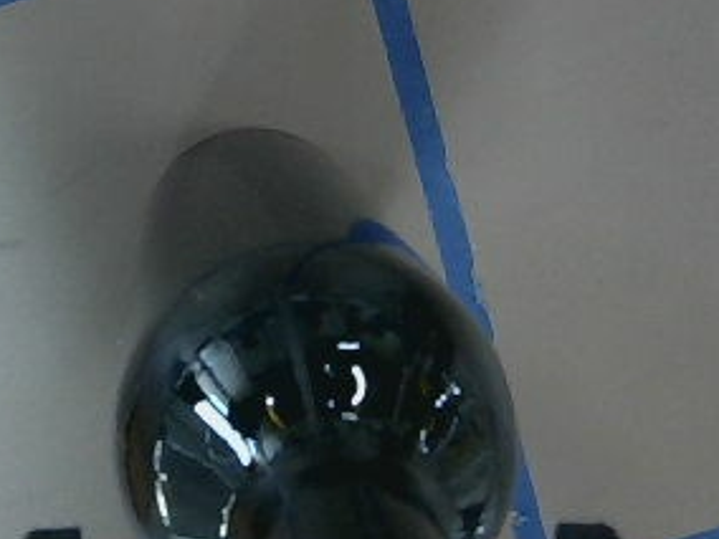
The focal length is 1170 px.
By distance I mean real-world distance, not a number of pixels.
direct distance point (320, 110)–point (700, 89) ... 0.116 m
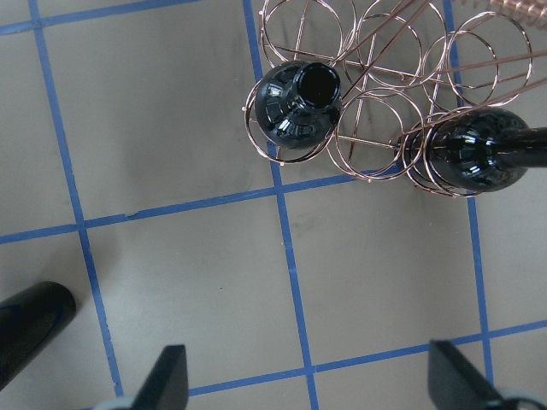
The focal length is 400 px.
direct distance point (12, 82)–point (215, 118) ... 0.237 m
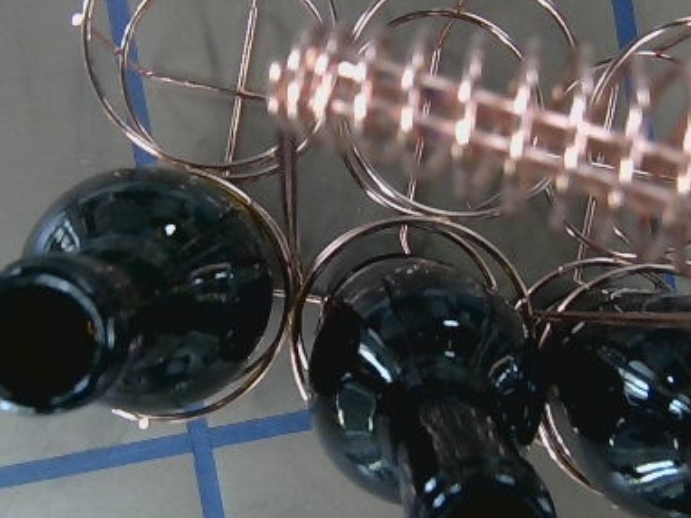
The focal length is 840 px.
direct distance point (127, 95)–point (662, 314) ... 0.263 m
